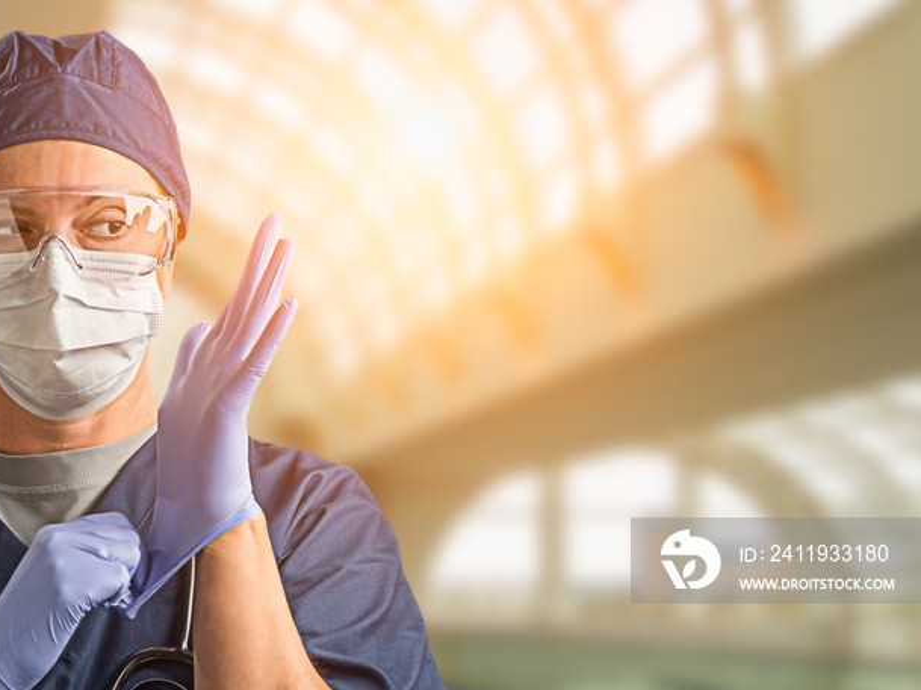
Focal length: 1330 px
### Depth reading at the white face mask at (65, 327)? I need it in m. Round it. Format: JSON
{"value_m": 0.90}

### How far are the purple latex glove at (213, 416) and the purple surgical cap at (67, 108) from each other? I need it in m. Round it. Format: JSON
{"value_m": 0.25}

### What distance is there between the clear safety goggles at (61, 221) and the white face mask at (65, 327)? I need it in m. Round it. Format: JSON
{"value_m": 0.08}

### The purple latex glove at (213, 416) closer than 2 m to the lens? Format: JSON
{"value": true}

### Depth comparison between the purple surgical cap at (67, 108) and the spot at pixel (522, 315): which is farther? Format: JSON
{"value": "spot at pixel (522, 315)"}

